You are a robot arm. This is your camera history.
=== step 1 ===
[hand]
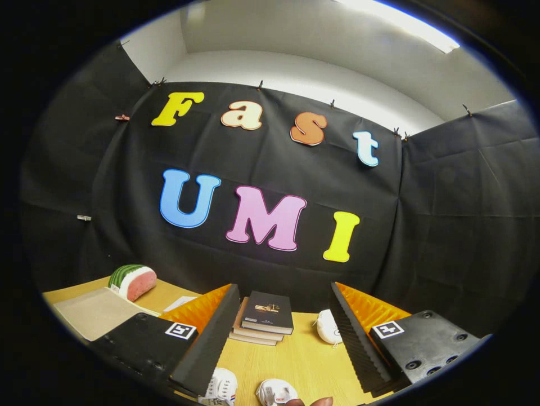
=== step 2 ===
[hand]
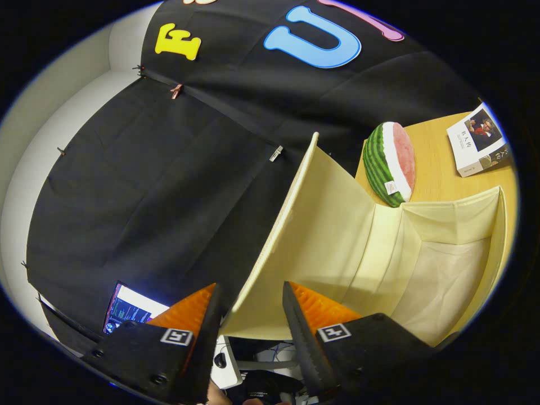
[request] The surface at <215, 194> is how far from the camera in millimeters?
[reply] In this image, the depth of the surface at <215, 194> is roughly 825 millimetres.
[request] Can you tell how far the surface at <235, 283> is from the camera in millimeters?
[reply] The photo places the surface at <235, 283> at a depth of 806 millimetres.
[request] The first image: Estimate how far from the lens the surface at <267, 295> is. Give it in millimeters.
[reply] From the lens, the surface at <267, 295> is about 677 millimetres away.
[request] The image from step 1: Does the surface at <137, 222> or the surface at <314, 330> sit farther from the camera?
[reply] Comparing the surface at <137, 222> with the surface at <314, 330>, the object at greater depth is the surface at <137, 222>.
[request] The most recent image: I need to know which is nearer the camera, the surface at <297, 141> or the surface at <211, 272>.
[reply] Between the surface at <297, 141> and the surface at <211, 272>, the one closer to the camera is the surface at <211, 272>.
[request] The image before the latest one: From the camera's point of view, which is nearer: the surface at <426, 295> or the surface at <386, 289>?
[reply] Measured from the camera, the closer of the surface at <426, 295> and the surface at <386, 289> is the surface at <426, 295>.
